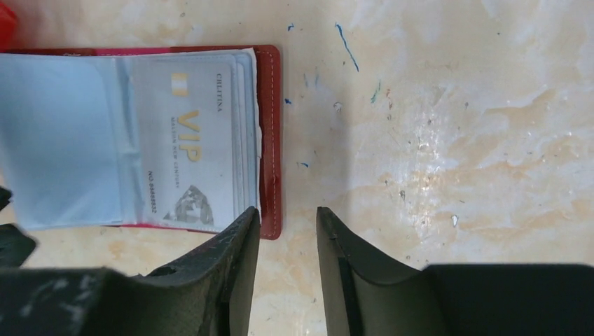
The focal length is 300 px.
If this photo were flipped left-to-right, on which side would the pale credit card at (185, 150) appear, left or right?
right
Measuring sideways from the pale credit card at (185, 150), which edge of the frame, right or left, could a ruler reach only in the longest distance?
right
